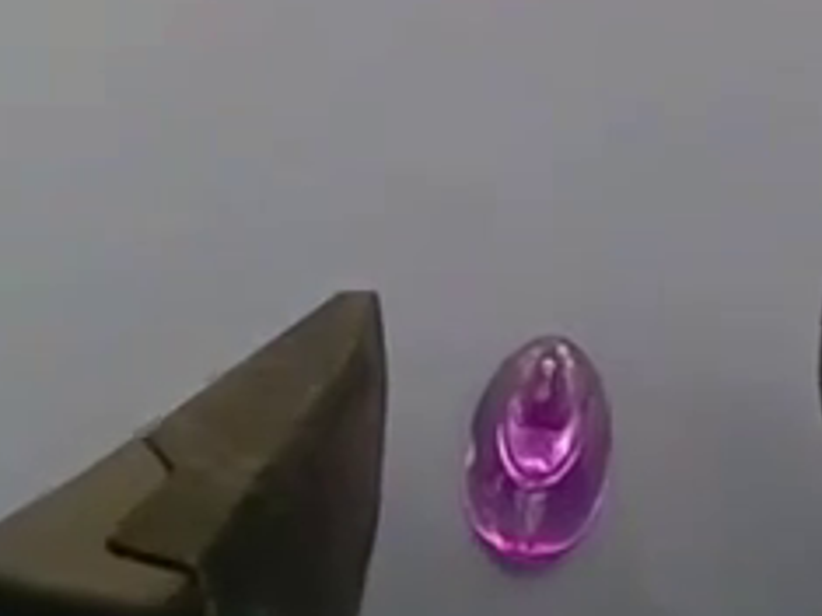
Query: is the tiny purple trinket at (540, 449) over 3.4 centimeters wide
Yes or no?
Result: no
